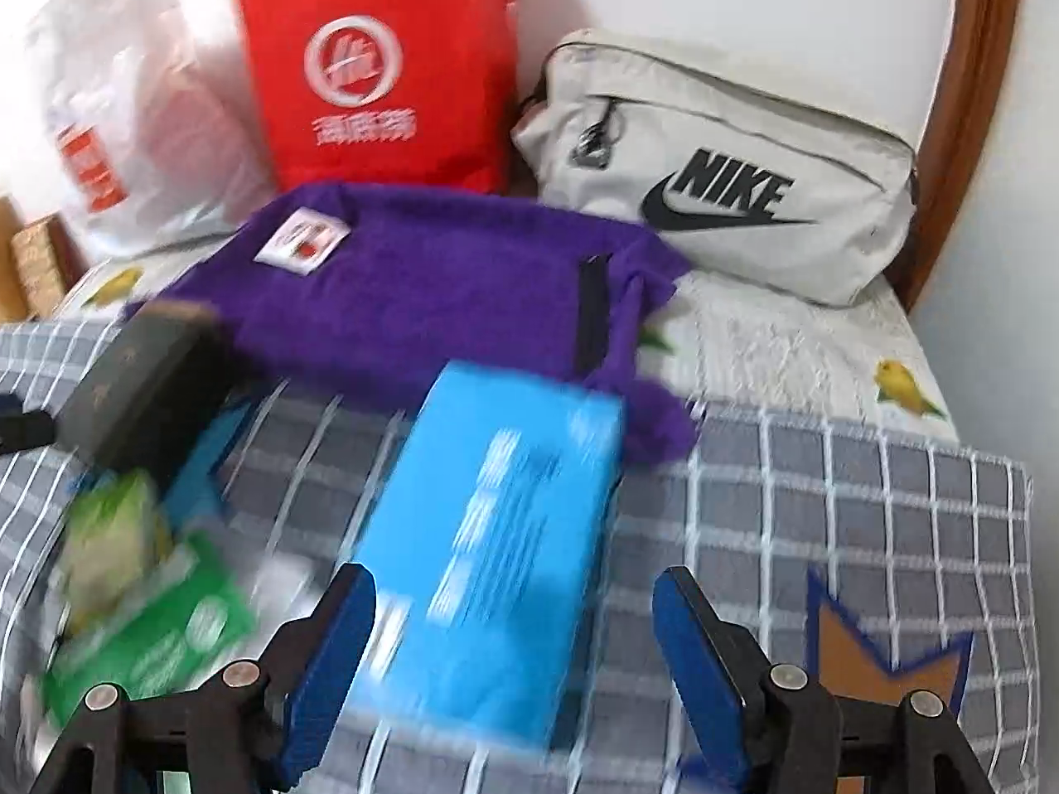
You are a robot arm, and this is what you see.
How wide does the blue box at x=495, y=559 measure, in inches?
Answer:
3.5 inches
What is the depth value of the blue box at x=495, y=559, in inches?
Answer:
That's 7.1 inches.
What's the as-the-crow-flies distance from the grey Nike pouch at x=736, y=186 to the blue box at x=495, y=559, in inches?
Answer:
They're about 13.0 inches apart.
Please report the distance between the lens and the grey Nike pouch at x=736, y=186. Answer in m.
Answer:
I'd say 0.328 meters.
